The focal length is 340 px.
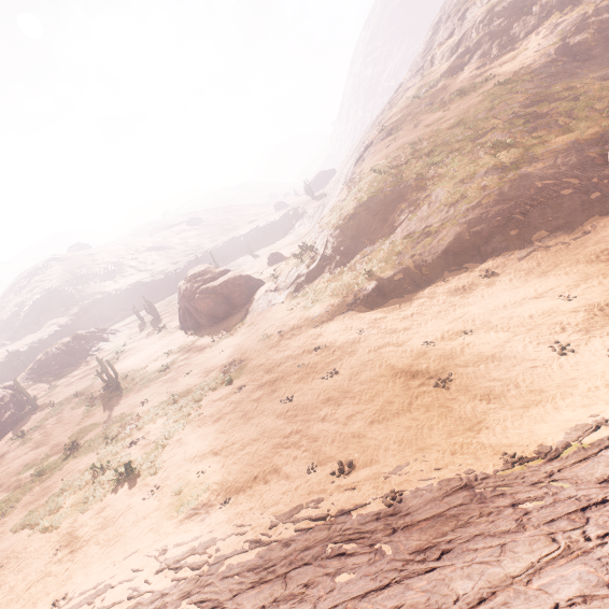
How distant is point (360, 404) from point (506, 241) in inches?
443

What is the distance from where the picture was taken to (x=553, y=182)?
17338mm

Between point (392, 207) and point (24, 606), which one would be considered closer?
point (24, 606)

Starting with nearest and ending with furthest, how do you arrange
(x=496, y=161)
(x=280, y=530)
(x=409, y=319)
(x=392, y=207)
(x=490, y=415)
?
(x=280, y=530) < (x=490, y=415) < (x=409, y=319) < (x=496, y=161) < (x=392, y=207)

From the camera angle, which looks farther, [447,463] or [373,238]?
[373,238]

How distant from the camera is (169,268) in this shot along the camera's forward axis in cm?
7609

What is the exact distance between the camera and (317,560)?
622cm

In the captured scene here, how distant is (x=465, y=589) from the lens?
365cm

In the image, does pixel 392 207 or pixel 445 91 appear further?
pixel 445 91

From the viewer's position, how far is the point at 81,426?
2291 cm

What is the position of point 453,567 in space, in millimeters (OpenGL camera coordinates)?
(1821, -3213, -4255)

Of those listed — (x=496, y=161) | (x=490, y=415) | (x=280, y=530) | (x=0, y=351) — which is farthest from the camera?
(x=0, y=351)

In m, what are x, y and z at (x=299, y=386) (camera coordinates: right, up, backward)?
(-0.21, -3.64, -15.30)

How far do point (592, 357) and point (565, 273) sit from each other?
5673 mm

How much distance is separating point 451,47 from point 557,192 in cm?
3372

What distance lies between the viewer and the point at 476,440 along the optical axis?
8659mm

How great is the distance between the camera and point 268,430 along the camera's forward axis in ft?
44.1

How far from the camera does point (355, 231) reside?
23470 mm

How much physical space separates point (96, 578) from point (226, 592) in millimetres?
6422

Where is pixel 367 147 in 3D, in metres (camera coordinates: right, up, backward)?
(6.55, 16.29, -35.72)

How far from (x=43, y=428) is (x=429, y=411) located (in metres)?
28.9

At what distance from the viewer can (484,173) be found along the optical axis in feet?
65.1

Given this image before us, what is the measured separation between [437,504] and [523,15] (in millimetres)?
45719
